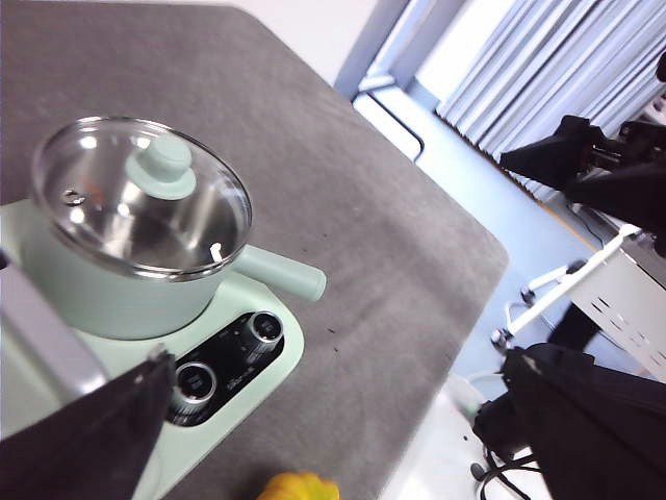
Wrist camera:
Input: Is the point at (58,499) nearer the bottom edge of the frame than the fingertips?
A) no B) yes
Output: B
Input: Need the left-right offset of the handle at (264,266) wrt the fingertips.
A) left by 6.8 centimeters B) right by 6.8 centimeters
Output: A
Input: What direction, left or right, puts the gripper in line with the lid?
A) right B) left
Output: B
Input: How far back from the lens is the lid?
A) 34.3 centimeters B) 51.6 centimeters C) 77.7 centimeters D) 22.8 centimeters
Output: A
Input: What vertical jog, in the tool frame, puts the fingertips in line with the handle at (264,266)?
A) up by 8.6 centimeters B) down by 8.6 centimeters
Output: B
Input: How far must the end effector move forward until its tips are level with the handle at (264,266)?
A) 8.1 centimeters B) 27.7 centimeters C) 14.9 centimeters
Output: B
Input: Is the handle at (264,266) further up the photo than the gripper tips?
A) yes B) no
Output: A
